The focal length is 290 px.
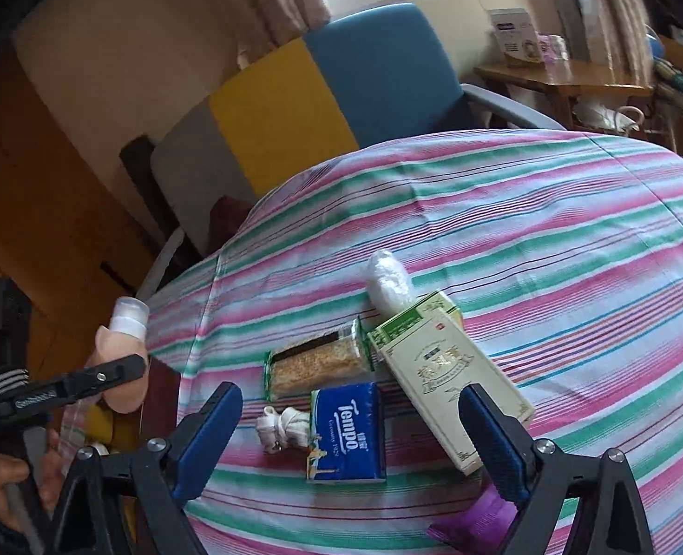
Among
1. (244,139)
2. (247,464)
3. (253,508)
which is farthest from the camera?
(244,139)

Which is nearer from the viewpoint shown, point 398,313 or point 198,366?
point 398,313

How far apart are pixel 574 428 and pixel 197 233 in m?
1.21

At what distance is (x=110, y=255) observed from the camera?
3.544 ft

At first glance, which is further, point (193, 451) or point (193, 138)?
point (193, 138)

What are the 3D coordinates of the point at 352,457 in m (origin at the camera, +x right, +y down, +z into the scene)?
(0.007, 0.116, 0.159)

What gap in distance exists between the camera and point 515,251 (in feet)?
0.79

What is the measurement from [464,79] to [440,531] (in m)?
1.30

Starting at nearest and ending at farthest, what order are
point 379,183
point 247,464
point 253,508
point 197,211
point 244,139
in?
point 253,508, point 247,464, point 379,183, point 244,139, point 197,211

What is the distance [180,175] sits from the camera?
2.989 feet

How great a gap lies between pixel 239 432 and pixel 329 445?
119 millimetres

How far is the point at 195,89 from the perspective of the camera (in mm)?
894

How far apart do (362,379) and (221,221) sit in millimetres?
857

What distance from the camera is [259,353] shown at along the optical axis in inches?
11.87

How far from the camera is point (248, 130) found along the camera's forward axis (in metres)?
0.81

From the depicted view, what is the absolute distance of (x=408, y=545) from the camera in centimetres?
11.9

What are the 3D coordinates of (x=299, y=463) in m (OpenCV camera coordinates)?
(-0.035, 0.149, 0.194)

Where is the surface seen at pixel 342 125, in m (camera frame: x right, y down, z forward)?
(0.001, -0.461, 0.777)

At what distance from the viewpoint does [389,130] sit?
0.77 meters

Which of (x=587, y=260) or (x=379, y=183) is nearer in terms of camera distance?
(x=587, y=260)

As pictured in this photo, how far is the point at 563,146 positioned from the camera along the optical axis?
30.5 cm

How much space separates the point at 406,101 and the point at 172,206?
932 mm

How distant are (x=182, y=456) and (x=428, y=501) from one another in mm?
159
